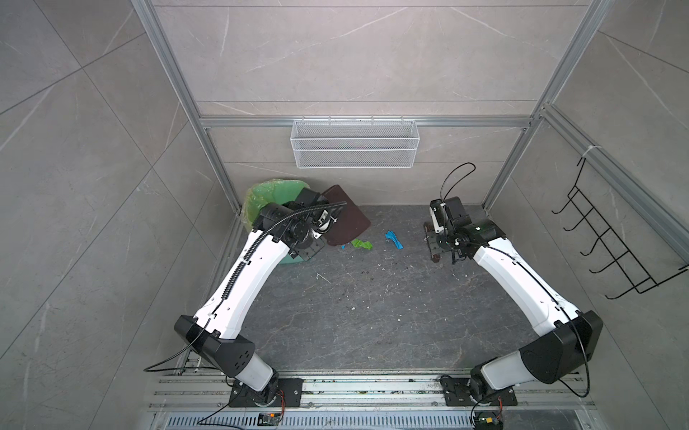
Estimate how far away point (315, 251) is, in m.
0.644
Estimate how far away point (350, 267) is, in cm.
102.4
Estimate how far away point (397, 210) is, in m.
1.231
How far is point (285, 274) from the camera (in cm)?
100.9
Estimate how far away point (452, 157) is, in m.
1.074
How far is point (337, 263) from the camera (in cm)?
103.8
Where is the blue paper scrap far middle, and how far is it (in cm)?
(390, 234), 110.7 cm
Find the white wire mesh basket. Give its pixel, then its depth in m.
(314, 144), 0.913 m
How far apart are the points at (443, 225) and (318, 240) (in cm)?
30.4
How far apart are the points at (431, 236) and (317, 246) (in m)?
0.320
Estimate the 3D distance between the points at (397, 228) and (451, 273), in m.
0.290
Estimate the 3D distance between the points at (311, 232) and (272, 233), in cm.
11.8
